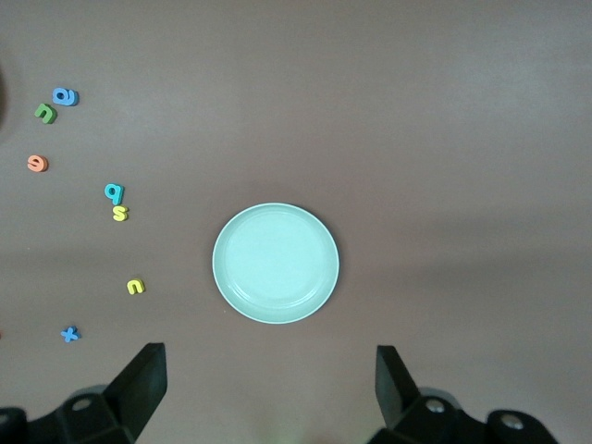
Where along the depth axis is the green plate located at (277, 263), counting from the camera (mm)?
581 millimeters.

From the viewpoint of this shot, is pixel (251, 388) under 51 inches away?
Yes.

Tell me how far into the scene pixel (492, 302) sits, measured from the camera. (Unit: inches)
23.1 inches.

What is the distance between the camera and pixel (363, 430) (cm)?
64.5 centimeters.

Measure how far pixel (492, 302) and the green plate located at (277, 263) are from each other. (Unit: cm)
36.1 centimeters.

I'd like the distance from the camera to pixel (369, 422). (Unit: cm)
64.1 centimeters.

